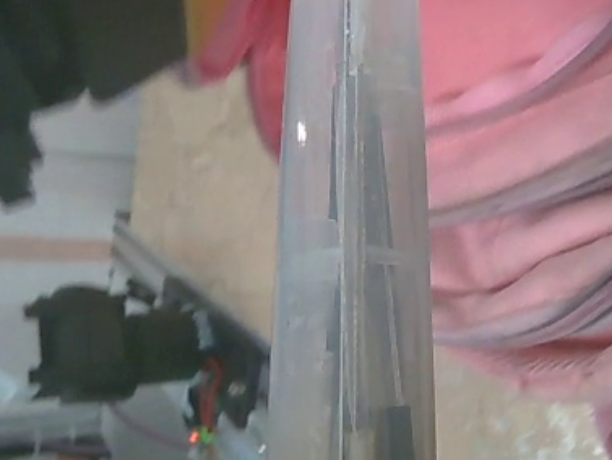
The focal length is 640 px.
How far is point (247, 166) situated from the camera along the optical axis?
1.684ft

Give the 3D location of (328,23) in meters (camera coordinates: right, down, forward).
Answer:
(0.003, -0.027, 0.085)

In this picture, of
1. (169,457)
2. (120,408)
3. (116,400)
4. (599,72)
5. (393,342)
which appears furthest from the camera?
(120,408)

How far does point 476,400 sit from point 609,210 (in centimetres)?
14.4

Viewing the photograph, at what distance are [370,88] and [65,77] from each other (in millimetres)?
147

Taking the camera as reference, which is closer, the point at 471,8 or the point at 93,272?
the point at 471,8

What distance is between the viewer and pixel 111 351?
49.1 centimetres

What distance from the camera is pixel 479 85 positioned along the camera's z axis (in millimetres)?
211

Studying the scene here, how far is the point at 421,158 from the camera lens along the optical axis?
0.081 meters

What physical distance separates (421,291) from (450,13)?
16.7 cm

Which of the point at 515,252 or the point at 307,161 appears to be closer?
the point at 307,161

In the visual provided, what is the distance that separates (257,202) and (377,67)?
419 mm

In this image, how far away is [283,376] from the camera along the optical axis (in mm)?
70

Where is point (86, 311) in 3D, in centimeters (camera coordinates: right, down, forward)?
(-16.6, 6.2, 49.4)

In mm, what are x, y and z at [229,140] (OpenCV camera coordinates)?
(-62, -74, 541)

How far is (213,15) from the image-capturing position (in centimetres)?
21.1

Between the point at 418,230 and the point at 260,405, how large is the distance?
43.5cm

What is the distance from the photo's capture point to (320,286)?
2.83 inches

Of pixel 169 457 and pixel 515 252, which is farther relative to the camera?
pixel 169 457

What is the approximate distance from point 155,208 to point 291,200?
641mm

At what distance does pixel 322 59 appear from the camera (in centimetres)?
8.3

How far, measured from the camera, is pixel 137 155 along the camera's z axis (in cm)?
75.7

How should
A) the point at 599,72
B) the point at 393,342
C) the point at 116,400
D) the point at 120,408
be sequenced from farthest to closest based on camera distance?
the point at 120,408, the point at 116,400, the point at 599,72, the point at 393,342
